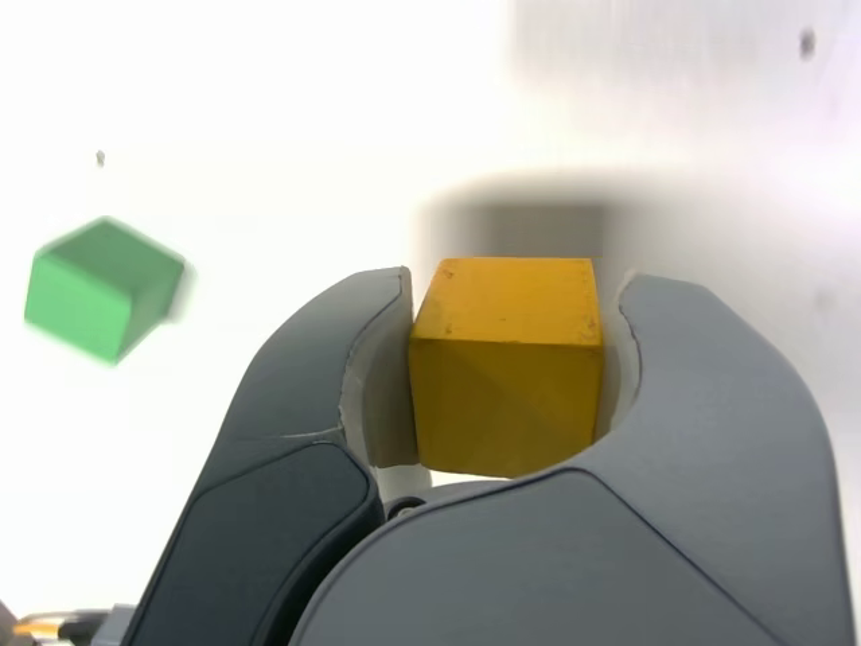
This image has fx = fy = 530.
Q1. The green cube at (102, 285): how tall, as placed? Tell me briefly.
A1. Its top is 4.0 centimeters up.

